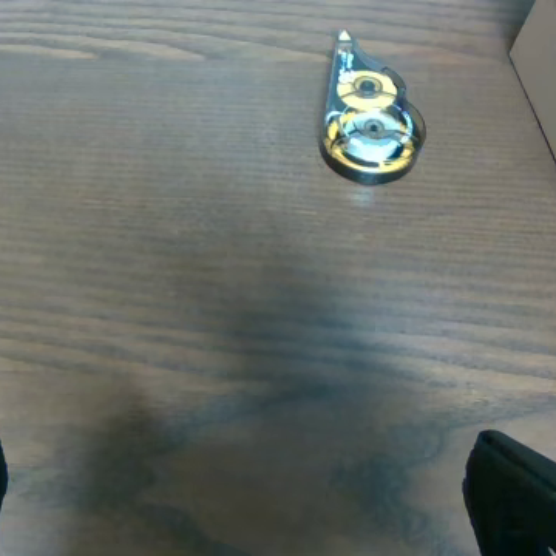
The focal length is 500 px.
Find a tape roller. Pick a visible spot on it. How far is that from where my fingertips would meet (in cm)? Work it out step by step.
Where the fingertips would meet: pixel (227, 456), depth: about 9.5 cm
Tape roller: pixel (372, 136), depth: about 22.7 cm
Forward = object depth - fingertip depth = 22.7 - 9.5 = 13.2 cm
Right of the fingertips: about 6.5 cm
Down from the fingertips: about -9.8 cm
Straight-line distance = sqrt(forward^2 + right^2 + down^2) = sqrt(13.2^2 + 6.5^2 + (-9.8)^2) = 17.7 cm
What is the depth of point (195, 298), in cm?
20.3
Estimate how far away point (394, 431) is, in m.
0.18
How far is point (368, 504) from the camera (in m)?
0.17
